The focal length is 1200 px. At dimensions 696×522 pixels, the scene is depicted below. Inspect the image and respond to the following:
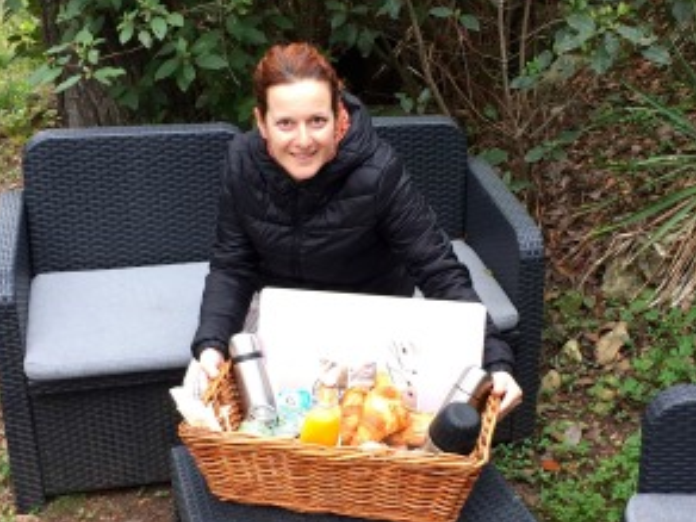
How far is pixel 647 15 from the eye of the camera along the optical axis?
193 inches

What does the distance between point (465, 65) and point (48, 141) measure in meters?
1.71

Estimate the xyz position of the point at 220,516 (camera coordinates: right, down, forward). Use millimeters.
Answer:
(-282, 564, 2637)

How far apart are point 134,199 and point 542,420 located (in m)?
1.55

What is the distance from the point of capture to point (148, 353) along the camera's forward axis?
3491 millimetres

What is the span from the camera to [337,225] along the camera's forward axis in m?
3.08

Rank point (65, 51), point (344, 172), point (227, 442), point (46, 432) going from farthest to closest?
1. point (65, 51)
2. point (46, 432)
3. point (344, 172)
4. point (227, 442)

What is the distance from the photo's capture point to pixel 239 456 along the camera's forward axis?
8.35 feet

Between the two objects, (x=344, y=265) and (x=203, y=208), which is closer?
(x=344, y=265)

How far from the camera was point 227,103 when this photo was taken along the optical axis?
4.49m

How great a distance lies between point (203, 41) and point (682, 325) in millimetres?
1893

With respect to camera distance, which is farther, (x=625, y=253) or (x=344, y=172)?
(x=625, y=253)

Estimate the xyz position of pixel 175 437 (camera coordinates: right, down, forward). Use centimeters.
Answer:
(-52, 53, 362)

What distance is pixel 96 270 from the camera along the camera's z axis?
4.03 meters

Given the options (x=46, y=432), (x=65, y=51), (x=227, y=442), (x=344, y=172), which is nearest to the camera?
(x=227, y=442)

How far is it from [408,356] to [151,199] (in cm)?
158

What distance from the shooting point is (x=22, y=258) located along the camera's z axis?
373 cm

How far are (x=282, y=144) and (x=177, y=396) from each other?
2.18ft

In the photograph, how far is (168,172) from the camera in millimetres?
4012

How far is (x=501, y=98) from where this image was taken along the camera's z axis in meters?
4.68

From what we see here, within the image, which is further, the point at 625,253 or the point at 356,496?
the point at 625,253

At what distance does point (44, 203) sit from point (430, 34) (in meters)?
1.74

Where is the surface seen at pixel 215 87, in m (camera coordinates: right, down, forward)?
(-0.48, -0.63, 4.33)
